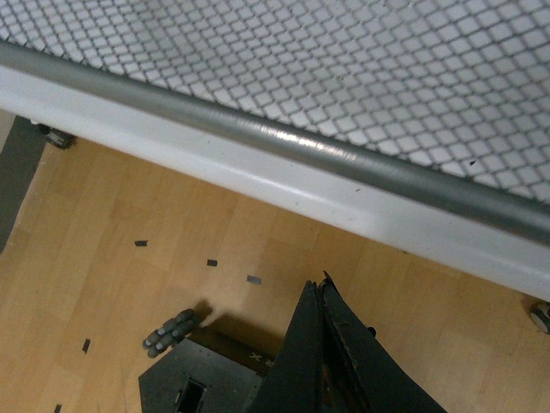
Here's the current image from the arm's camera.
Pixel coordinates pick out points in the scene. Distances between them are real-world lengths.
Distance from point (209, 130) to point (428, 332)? 809 millimetres
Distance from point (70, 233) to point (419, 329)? 1002 millimetres
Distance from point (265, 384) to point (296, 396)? 6 millimetres
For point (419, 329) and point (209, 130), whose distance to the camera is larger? point (419, 329)
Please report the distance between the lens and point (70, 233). 1016 millimetres
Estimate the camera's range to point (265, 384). 63 millimetres
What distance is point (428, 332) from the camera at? 801 millimetres
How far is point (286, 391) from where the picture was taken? 62 millimetres
